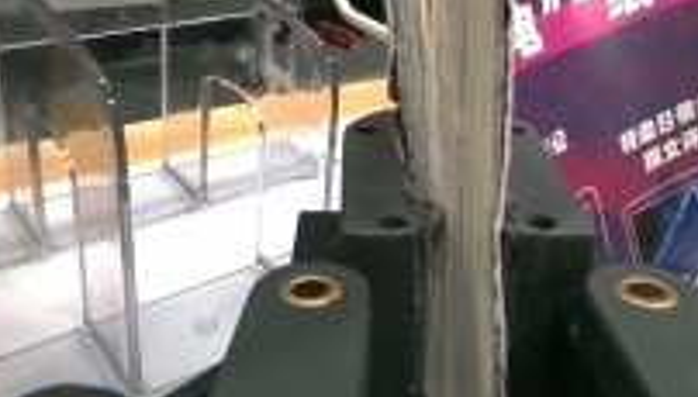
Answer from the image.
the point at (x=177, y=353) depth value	348 millimeters
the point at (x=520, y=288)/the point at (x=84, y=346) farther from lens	the point at (x=84, y=346)
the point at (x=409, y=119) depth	86 millimeters
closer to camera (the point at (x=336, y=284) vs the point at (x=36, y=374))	the point at (x=336, y=284)
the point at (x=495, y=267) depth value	81 millimeters
